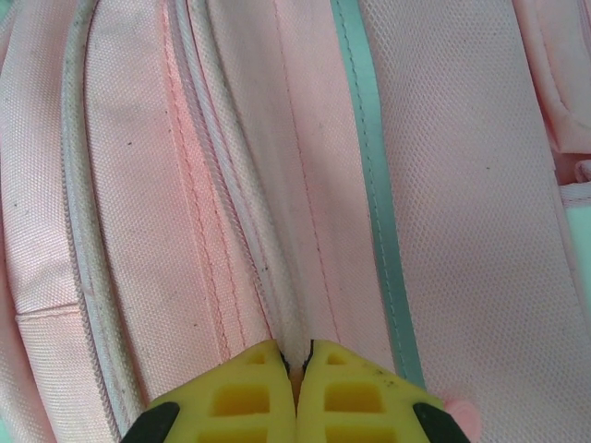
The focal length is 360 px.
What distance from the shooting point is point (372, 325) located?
0.408 ft

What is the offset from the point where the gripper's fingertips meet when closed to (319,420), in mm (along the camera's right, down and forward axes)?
(3, -4, -36)

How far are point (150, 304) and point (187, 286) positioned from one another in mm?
12

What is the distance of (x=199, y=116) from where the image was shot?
0.089 meters

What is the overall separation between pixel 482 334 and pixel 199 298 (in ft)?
0.309

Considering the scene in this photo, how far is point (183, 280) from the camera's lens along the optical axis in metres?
0.110

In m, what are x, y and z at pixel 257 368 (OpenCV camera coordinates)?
(-0.008, 0.029, 0.075)

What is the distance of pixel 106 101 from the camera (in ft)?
0.381

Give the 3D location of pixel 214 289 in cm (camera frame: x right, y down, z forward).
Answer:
(-2.4, 1.9, 10.8)

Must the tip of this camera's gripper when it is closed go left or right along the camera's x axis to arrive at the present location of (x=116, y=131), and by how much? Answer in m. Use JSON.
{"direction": "left", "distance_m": 0.057}

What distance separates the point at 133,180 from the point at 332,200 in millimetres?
64

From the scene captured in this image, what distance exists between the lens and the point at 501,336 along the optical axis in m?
0.121

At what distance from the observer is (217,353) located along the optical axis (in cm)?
10.8

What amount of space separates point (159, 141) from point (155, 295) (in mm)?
48

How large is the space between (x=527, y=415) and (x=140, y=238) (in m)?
0.137

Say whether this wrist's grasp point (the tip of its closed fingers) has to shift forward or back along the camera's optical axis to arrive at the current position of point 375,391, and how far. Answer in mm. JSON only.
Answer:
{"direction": "back", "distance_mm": 26}

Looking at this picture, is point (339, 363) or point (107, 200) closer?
point (339, 363)

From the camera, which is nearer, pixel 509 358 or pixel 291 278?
pixel 291 278

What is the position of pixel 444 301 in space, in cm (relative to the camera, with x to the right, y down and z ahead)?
(5.0, 2.6, 12.3)

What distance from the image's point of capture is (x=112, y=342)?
0.107 metres

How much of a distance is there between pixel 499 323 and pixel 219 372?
9.7 cm

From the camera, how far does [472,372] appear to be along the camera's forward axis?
0.396 feet

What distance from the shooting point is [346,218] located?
0.401ft

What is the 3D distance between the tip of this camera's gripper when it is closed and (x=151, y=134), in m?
0.081
